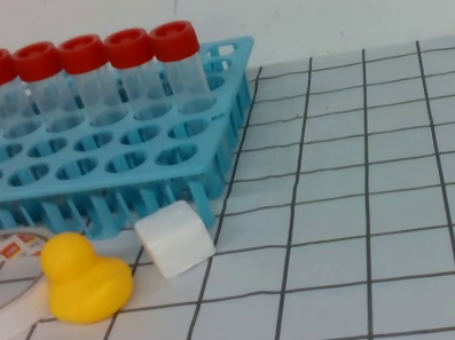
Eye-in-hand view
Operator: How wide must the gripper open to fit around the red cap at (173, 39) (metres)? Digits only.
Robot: 0.023
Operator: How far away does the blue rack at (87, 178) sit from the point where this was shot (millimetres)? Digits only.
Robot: 355
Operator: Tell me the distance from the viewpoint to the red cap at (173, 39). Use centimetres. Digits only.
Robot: 37.1
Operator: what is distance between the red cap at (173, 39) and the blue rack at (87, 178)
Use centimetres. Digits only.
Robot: 8.6
